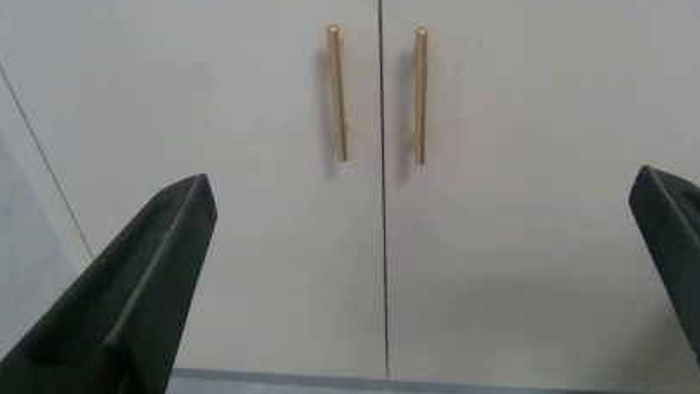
Estimate how far from the lens the point at x=383, y=124 is. Answer in centimetres. Return JSON.

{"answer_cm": 58.7}

Any cabinet doors in view? Return JSON.

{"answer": true}

